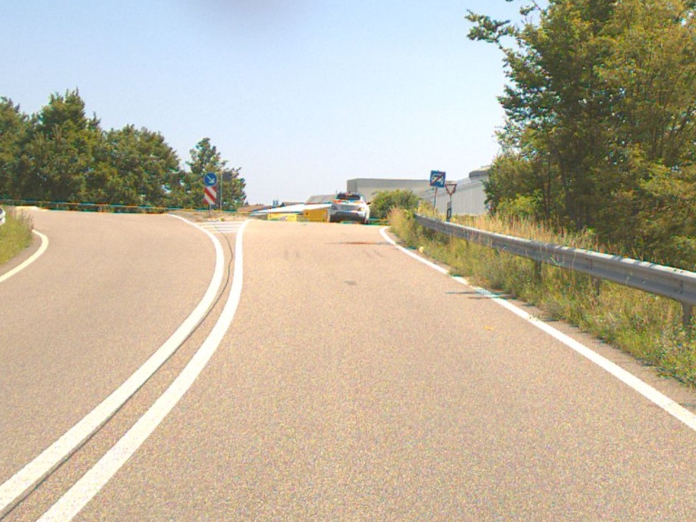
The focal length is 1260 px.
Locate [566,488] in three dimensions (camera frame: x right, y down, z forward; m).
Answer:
(1.15, 1.15, 6.67)

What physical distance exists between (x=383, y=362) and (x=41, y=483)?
528 cm

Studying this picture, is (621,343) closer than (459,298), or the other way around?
(621,343)

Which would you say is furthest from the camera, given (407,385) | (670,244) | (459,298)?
(670,244)

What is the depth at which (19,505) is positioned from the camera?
6.57m

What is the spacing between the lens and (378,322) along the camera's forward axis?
15.3 meters

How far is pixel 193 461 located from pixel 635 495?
2.56 m

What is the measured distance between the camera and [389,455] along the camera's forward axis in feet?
25.1

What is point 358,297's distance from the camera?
18841 millimetres

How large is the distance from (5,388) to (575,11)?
2658 centimetres

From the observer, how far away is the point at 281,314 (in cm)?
1627

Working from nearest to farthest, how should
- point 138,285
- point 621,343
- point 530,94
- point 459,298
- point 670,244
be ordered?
point 621,343, point 459,298, point 138,285, point 670,244, point 530,94

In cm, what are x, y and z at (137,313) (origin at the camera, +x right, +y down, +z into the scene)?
(-270, 64, 1668)

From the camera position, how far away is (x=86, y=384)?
10660 mm

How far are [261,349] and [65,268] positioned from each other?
46.3ft

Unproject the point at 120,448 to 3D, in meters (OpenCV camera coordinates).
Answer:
(-1.37, 1.08, 7.91)

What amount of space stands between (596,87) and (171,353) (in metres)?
25.6

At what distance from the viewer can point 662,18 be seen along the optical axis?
32.7 metres

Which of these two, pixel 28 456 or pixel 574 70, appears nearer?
pixel 28 456

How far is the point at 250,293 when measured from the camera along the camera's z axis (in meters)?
19.4

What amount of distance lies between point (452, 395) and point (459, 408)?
48cm

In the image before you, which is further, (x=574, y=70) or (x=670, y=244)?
(x=574, y=70)

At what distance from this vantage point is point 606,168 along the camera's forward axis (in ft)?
117
